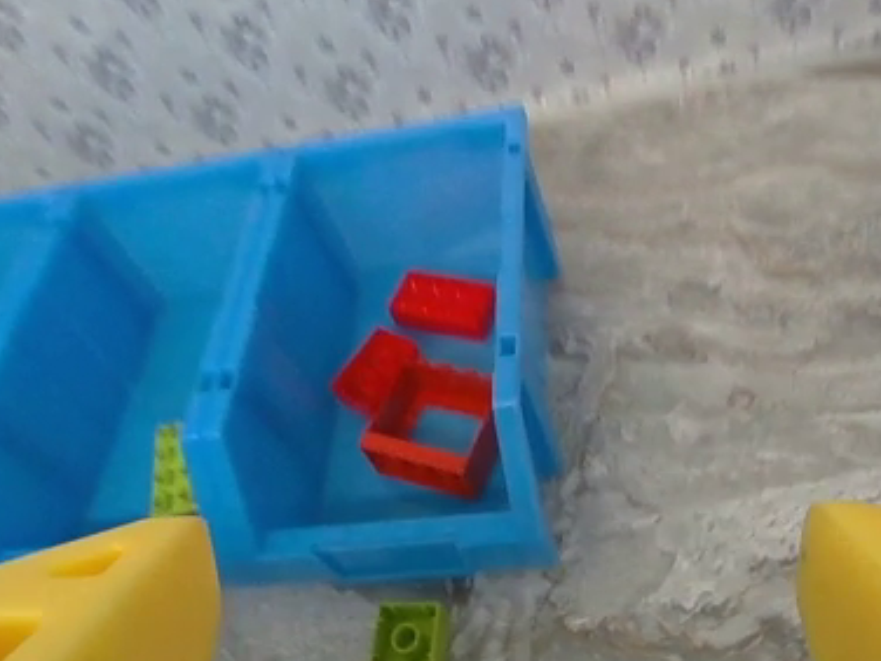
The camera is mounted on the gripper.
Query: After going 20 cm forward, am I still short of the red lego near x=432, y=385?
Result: yes
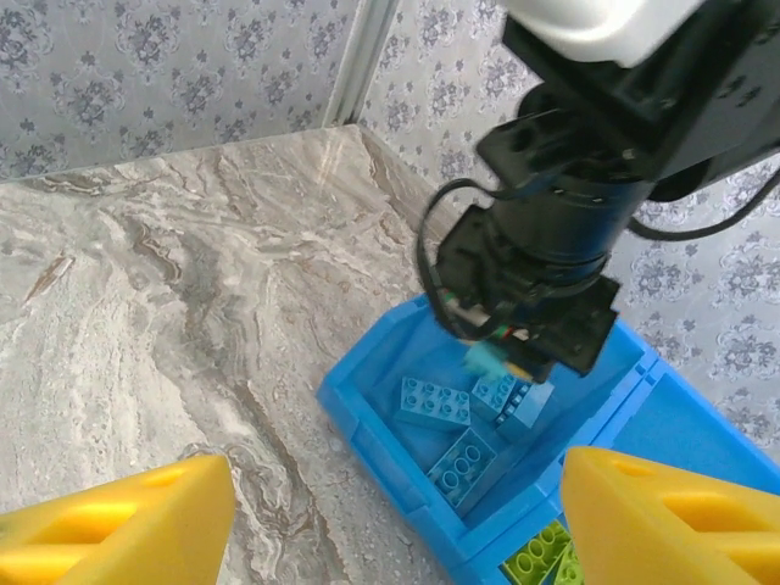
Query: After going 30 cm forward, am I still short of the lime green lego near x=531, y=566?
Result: no
